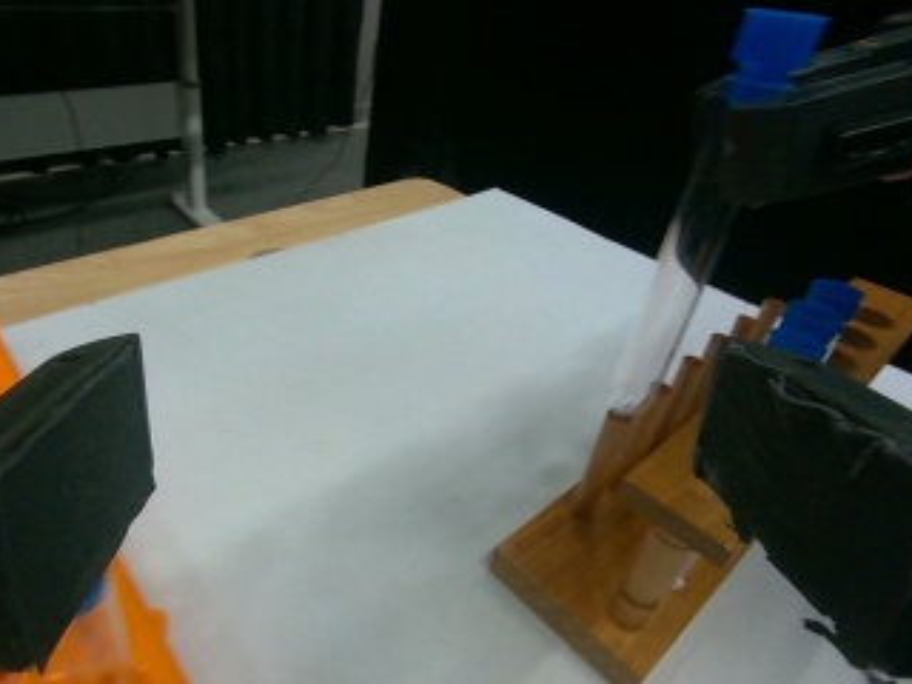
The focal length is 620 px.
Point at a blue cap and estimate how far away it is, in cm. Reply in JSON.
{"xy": [779, 38], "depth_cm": 13.7}
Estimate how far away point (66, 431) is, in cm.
7.1
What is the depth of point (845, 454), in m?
0.06
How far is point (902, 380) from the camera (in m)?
0.41
